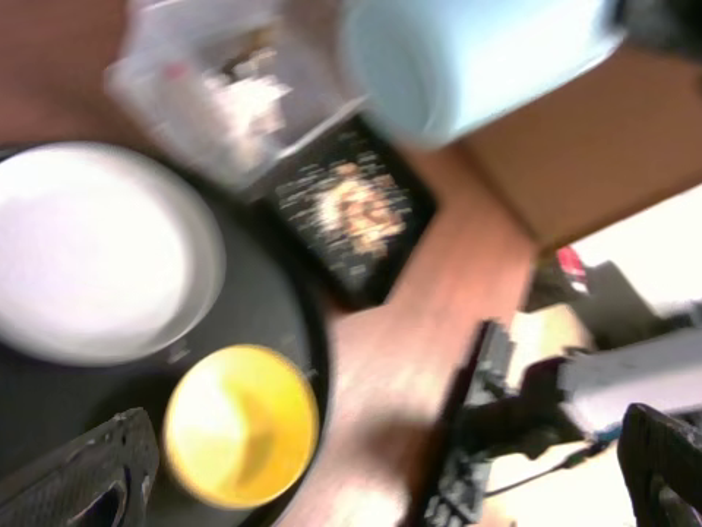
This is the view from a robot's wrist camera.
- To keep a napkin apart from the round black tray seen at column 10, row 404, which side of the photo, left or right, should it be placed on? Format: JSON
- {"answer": "right"}
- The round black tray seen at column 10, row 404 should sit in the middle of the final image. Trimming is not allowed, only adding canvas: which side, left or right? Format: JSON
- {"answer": "left"}
